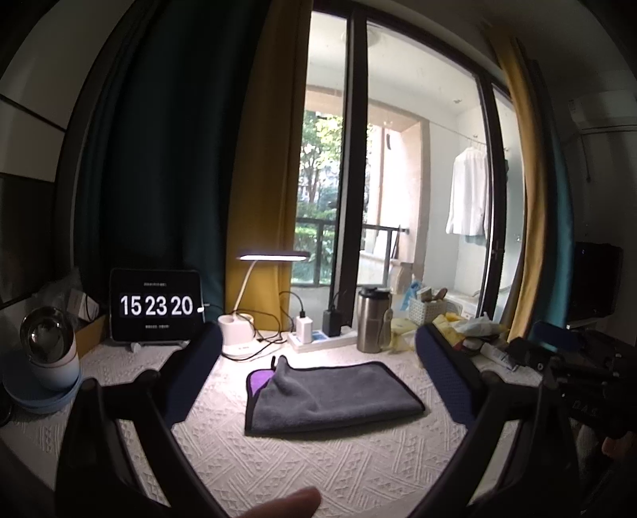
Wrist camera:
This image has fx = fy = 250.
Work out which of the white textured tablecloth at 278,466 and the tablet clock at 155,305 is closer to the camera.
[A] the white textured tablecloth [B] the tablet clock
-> A
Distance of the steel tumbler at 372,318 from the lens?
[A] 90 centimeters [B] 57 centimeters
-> B
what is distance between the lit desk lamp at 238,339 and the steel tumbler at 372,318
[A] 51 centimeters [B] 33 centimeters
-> B
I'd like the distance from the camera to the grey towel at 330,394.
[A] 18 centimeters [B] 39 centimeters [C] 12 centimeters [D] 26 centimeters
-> B
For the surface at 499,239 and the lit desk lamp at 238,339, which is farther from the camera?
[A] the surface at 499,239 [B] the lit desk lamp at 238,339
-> A
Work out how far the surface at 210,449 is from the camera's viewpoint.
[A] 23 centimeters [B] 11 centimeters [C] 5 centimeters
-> A
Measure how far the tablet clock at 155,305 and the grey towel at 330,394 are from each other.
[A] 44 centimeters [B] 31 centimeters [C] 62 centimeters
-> A
